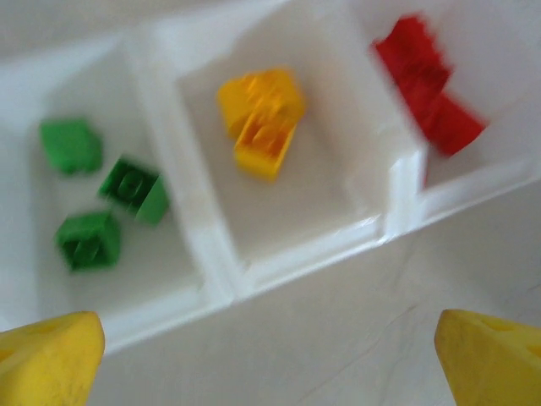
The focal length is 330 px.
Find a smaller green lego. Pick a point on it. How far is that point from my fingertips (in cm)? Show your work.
Where the fingertips would meet: at (268, 329), depth ≈ 9.3 cm
Smaller green lego: at (87, 237), depth ≈ 22.1 cm
Ahead = object depth - fingertip depth = 22.1 - 9.3 = 12.8 cm
Right of the fingertips ≈ -12.0 cm
Down from the fingertips ≈ -1.3 cm
Straight-line distance = √(ahead² + right² + down²) = √(12.8² + (-12.0)² + (-1.3)²) = 17.6 cm
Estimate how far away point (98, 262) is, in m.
0.23
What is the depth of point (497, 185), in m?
0.23
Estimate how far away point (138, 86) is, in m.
0.20
